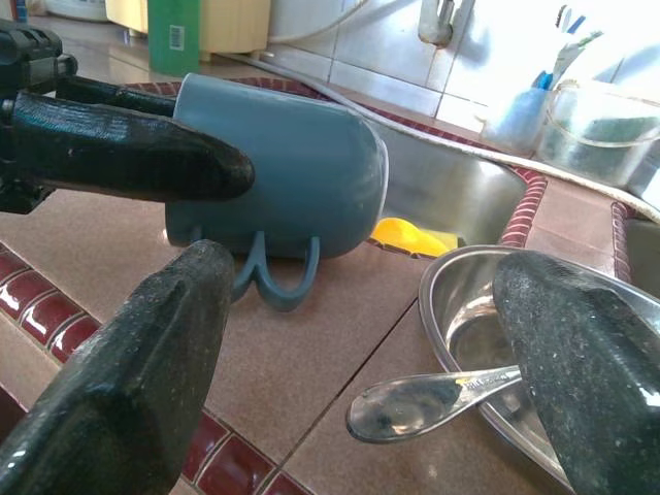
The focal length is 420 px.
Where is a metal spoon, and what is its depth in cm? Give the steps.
Position in the image: (423, 400)
Opposite edges: (428, 375), (438, 426)
Size in the image = sqrt((438 - 428)^2 + (426 - 375)^2) = 52 px
Actual size ≈ 1.3 cm
Depth = focal length * actual size / size in the image = 420 * 1.3 / 52 = 10.5 cm
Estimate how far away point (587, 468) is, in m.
0.068
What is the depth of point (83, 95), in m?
0.164
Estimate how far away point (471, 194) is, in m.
0.529
